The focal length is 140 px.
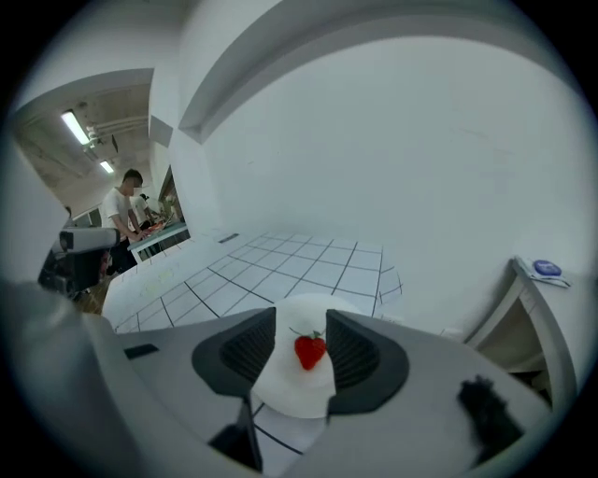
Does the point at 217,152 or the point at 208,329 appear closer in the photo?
the point at 208,329

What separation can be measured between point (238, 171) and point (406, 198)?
2.387ft

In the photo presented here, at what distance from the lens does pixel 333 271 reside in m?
0.27

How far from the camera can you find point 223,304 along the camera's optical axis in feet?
0.72

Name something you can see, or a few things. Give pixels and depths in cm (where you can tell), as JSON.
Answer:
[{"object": "person", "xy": [126, 206]}, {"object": "round white plate", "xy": [285, 397]}, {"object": "small red strawberry", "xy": [310, 351], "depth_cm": 12.6}]

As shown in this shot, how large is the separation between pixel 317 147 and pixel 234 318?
1.541 ft

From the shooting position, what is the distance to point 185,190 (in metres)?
0.78

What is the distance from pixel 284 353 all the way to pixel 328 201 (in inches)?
16.55

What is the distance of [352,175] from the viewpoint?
370 millimetres

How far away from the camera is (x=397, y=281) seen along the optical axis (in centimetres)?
35.5

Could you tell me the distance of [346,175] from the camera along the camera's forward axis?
0.38 metres

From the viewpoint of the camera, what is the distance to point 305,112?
356mm

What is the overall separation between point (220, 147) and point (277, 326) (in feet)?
3.00

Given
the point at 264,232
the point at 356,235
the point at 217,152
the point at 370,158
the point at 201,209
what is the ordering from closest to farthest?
the point at 370,158
the point at 356,235
the point at 264,232
the point at 217,152
the point at 201,209

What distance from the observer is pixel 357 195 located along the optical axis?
1.270 ft

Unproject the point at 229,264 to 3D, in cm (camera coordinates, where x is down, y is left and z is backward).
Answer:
(6.7, 18.4, -34.1)

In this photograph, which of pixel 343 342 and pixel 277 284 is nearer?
pixel 343 342

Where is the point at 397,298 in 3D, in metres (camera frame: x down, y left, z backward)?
(0.184, -0.302, -0.365)
